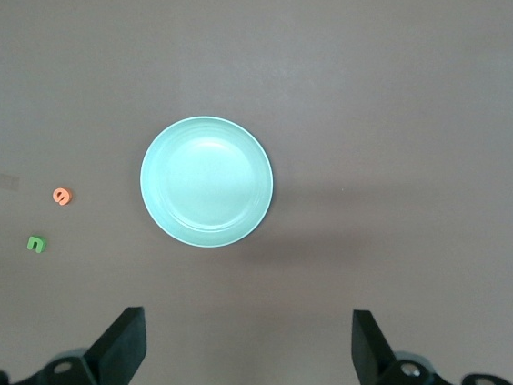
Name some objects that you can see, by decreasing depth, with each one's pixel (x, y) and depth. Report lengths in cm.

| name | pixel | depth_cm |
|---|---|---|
| green magnetic letter | [38, 244] | 56.5 |
| light turquoise plate | [206, 181] | 54.7 |

